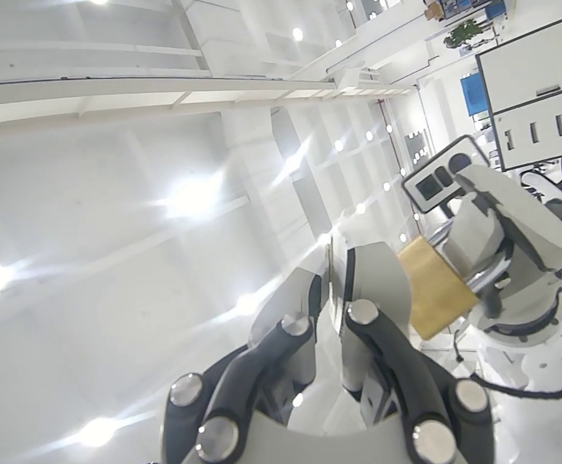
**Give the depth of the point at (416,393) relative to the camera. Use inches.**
About 2.7 in.

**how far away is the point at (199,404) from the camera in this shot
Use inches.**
About 3.1 in.

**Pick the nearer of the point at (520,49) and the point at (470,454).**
The point at (470,454).

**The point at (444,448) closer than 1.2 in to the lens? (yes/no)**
No.

